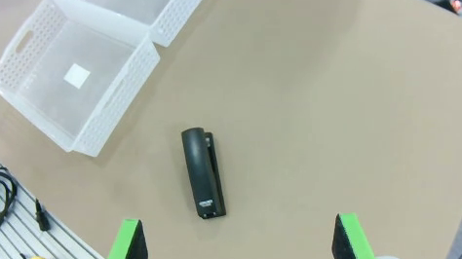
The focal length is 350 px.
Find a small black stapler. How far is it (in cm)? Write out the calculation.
Location: (202, 171)
Edges: (195, 128), (211, 217)
Apparent span = √((211 - 195)² + (217 - 128)²) = 90 px
True span ≈ 11.6 cm
Depth = focal length · true span / apparent span = 350 · 11.6 / 90 = 45.1 cm
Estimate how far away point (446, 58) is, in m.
0.47
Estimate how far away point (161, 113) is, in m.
0.53
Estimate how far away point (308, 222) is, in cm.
43.3
